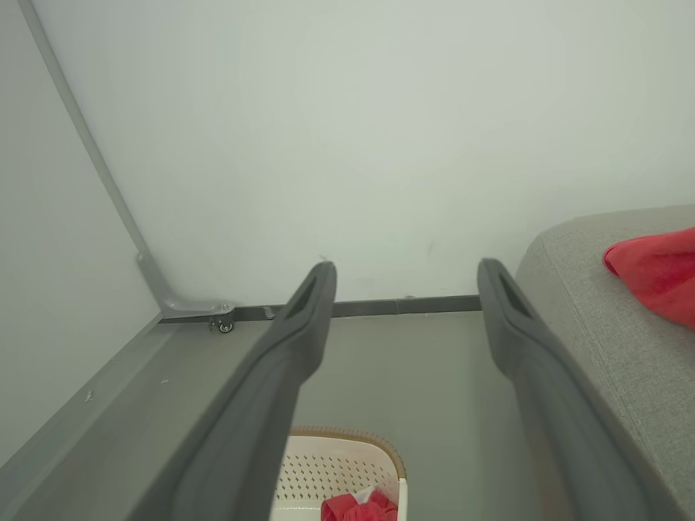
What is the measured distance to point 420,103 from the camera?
687mm

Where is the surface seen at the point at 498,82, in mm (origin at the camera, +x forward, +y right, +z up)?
(634, 280, 332)

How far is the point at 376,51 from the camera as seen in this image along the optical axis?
662 millimetres

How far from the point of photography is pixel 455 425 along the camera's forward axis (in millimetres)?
638

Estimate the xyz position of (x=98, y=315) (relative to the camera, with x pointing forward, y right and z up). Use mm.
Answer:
(888, -577, -129)

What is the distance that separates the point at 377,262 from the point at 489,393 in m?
0.392

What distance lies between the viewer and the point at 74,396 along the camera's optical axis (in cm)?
82.1

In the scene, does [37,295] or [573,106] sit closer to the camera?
[573,106]

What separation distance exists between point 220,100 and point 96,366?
663 mm

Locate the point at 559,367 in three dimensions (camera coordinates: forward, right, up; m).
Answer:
(0.067, 0.042, -0.021)

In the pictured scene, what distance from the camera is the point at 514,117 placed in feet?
2.156

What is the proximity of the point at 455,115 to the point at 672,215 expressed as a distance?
0.408 metres

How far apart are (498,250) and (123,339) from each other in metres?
0.939

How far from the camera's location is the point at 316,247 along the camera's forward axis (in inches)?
35.95

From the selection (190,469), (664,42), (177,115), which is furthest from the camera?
(177,115)

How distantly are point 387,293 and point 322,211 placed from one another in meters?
0.271

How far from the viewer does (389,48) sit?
0.655 metres

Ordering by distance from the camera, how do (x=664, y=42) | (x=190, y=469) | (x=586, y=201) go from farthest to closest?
(x=586, y=201) → (x=664, y=42) → (x=190, y=469)

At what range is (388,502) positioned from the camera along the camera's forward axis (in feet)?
1.520

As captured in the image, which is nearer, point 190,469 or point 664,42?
point 190,469

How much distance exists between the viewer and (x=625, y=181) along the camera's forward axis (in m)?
0.663

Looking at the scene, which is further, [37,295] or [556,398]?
[37,295]

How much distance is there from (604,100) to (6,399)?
123.7cm
